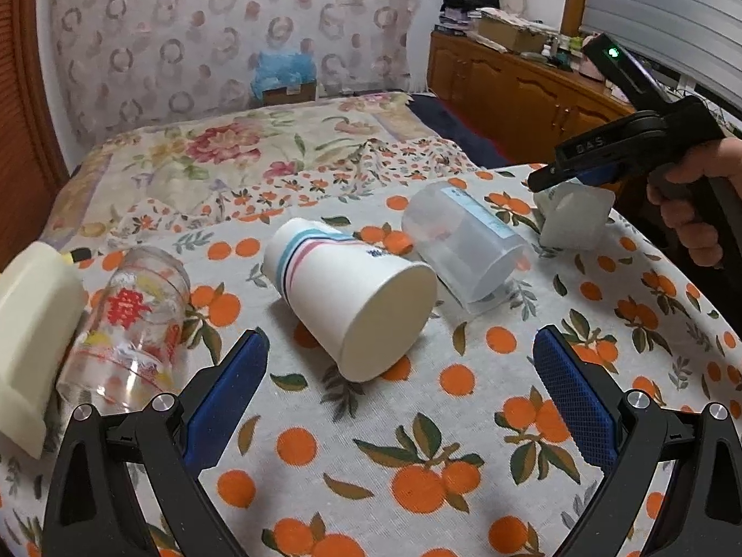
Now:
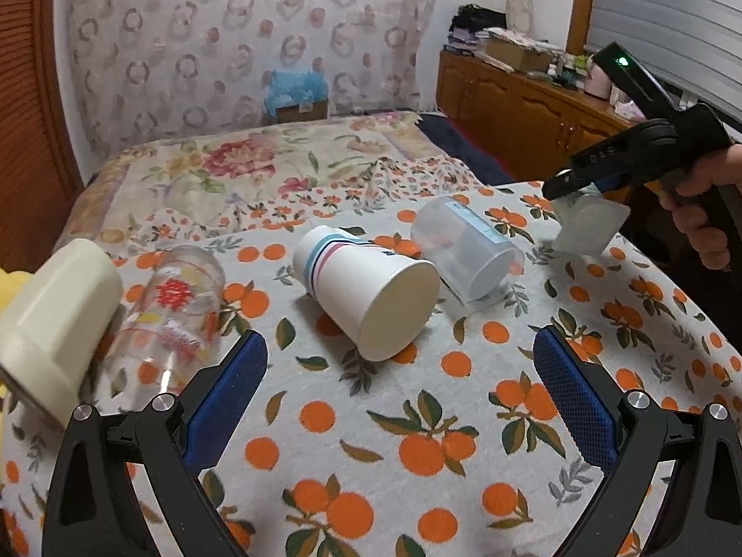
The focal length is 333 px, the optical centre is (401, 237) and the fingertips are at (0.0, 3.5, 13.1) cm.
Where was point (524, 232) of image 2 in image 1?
[528, 220]
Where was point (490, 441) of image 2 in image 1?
[497, 470]
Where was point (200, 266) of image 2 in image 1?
[158, 271]
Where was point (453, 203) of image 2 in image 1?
[451, 189]
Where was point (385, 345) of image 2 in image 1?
[373, 364]
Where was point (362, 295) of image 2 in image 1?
[344, 306]
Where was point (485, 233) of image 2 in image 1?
[489, 225]
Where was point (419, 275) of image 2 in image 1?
[412, 280]
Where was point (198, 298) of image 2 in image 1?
[159, 306]
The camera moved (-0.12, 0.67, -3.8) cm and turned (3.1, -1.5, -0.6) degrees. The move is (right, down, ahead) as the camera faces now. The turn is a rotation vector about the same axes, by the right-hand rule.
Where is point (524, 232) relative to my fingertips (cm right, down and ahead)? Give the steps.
Match in image 1: (528, 220)
Lens distortion: small
Without the rotation = (528, 220) rotated by (-3.1, 1.5, 0.6) degrees = (538, 239)
Parallax in x = 538 - 524 = 14 px
Pixels from centre = 538 - 401 = 137 px
Depth = (focal length * move right - pixels from centre * move ahead) / parallax = (333 * (-0.12) - 137 * (-3.8)) / 14 = (-39.96 - (-520.6)) / 14 = 480.64 / 14 = 34.3 cm
Right of the camera: about 13.4 cm
Down from the camera: about -0.6 cm
From the fingertips = (right, down, depth) - fingertips = (13.4, -0.6, 34.3) - (0.0, 3.5, 13.1) = (13.4, -4.1, 21.2) cm
Between the fingers? no
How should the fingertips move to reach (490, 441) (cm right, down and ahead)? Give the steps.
Match in image 1: (497, 470)
Lens distortion: too large to triangulate
Estimated depth: about 16.6 cm
Right of the camera: about 5.3 cm
Down from the camera: about 12.1 cm
From the fingertips = (right, down, depth) - fingertips = (5.3, 12.1, 16.6) - (0.0, 3.5, 13.1) = (5.3, 8.6, 3.5) cm
Between the fingers? no
